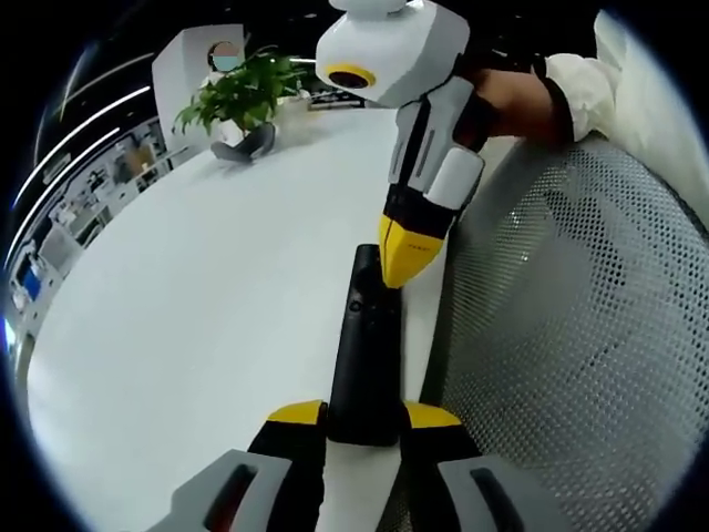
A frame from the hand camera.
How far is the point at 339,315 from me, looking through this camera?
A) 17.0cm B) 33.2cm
A
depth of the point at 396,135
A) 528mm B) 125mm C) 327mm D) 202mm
A
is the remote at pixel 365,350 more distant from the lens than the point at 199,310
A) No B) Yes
A
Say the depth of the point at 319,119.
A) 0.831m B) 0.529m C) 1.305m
A
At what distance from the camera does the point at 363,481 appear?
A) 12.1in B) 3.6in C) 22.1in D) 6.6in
B
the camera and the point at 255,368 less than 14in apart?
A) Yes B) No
A
